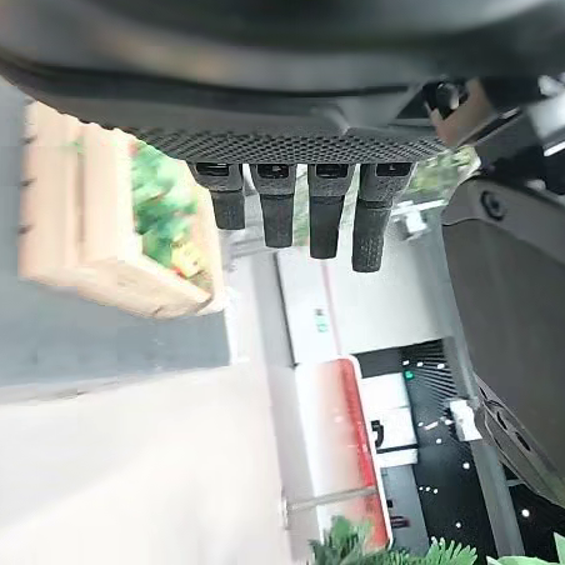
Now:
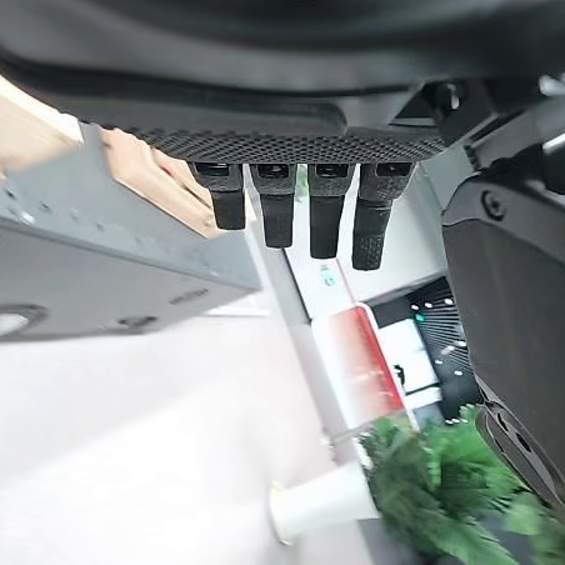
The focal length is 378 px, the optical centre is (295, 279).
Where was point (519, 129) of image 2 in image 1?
on the gripper
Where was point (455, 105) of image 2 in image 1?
on the gripper
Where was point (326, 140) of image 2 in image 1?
on the gripper
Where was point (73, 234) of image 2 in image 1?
out of view
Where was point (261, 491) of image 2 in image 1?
out of view
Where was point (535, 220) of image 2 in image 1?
on the gripper
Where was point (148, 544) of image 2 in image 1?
out of view
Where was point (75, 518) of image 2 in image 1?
out of view
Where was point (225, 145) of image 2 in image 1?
on the gripper
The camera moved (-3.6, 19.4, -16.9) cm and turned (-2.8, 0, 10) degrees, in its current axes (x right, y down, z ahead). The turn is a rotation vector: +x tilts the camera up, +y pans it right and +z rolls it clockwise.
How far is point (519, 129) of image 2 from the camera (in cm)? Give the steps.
Same point in image 1: it moves with the camera, so can't triangulate
Depth by eye ≈ 6.2 cm
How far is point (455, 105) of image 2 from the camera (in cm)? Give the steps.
Same point in image 1: it moves with the camera, so can't triangulate
Depth by eye ≈ 6.5 cm
